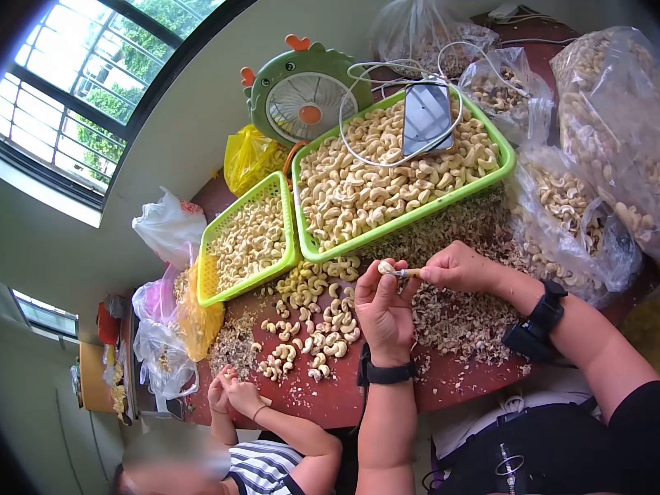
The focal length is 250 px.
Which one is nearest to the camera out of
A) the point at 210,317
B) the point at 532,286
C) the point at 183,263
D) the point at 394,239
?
the point at 532,286

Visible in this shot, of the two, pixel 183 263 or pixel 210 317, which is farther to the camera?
pixel 183 263

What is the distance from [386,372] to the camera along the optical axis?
0.925 feet

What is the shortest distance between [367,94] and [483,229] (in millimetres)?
323

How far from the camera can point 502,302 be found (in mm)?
281

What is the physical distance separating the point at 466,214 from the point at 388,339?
0.203 metres

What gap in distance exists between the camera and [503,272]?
0.248m

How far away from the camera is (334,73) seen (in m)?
0.367

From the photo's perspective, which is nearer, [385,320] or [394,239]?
[385,320]

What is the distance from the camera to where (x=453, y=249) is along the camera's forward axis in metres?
0.277

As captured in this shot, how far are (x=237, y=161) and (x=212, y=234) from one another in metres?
0.213

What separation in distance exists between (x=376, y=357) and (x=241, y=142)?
0.605 metres

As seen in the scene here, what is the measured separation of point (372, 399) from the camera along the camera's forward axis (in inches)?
11.53

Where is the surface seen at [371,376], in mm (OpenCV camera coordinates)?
(52, 168, 297)

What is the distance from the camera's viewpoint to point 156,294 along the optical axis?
2.503ft

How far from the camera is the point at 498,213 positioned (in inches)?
11.47

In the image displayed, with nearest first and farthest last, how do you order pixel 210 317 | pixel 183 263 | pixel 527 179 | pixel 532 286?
pixel 532 286, pixel 527 179, pixel 210 317, pixel 183 263

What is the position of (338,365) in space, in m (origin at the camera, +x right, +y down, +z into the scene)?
(0.012, 0.200, 0.399)

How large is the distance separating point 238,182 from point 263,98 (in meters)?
0.261

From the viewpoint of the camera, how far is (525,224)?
261 millimetres

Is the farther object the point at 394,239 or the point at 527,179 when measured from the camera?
the point at 394,239

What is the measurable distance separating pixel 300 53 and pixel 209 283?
0.565 meters

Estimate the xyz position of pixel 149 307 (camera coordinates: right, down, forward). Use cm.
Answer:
(-71.6, 22.1, 79.1)
